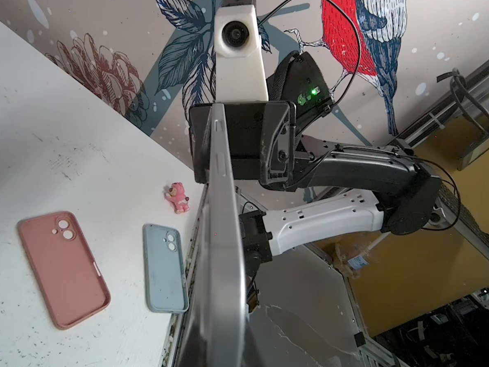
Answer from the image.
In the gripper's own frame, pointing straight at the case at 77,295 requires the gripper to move down.
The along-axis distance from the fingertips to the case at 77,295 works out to 0.201 meters.
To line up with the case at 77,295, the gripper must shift left.
